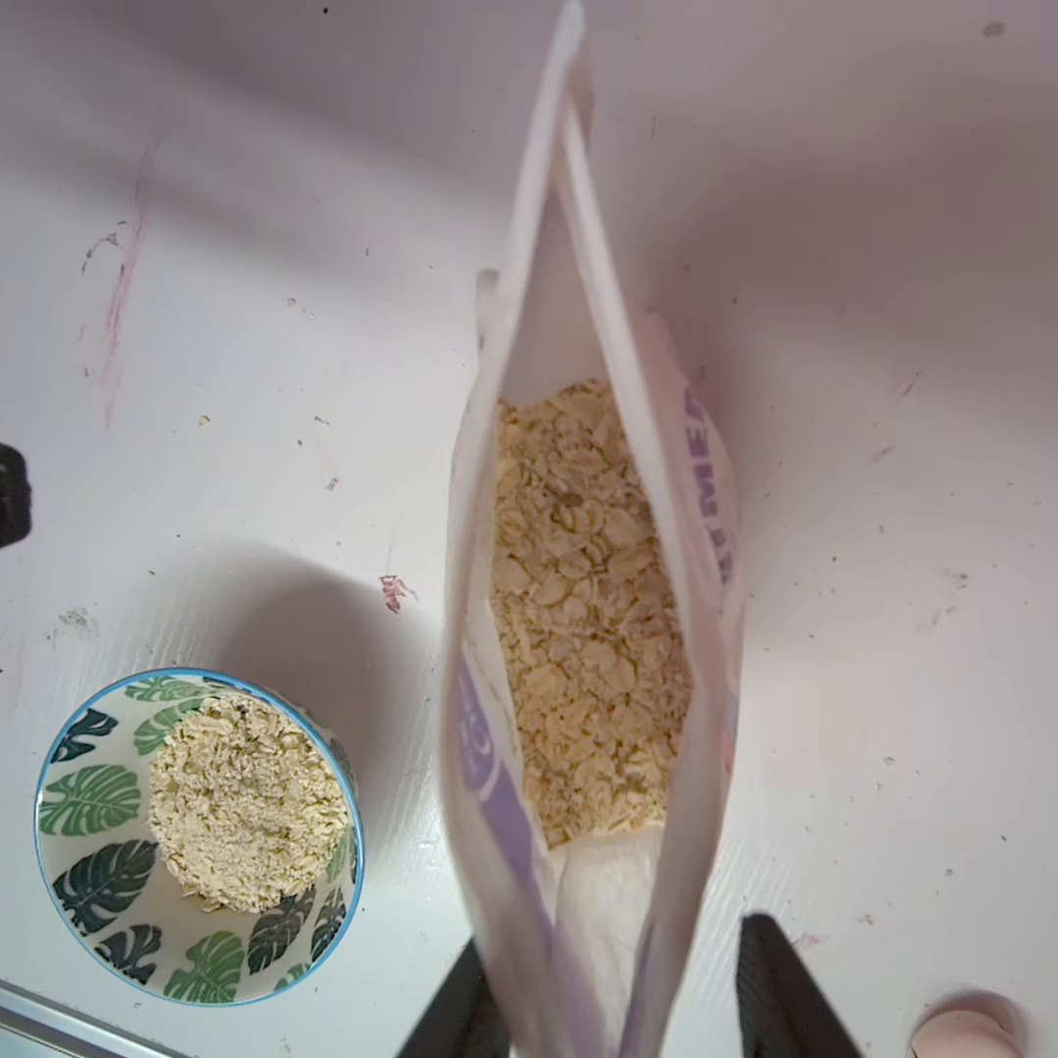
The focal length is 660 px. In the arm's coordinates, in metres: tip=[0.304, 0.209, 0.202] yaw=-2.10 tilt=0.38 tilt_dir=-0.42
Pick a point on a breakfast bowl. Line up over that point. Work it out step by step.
Breakfast bowl: at (93, 808)
Going straight down, the gripper lands at: (641, 665)
Offset right in the picture ≈ -0.211 m
Offset up in the picture ≈ -0.047 m
Picture right, in the arm's axes = (cos(yaw), sin(yaw)) = (cos(-2.10), sin(-2.10)) = (-0.505, -0.863)
Picture up, in the arm's axes = (-sin(yaw), cos(yaw)) = (0.863, -0.505)
Move = offset right × picture right + offset up × picture up = -0.211 × (-0.505, -0.863) + (-0.047) × (0.863, -0.505) = (0.066, 0.206) m
Target = tip + move = (0.304, 0.209) + (0.066, 0.206) = (0.370, 0.415) m
Distance to move = √(0.066² + 0.206²) = 0.216 m
Lined up to begin with (within 0.02 m)? 0.216 ≥ 0.02, so no
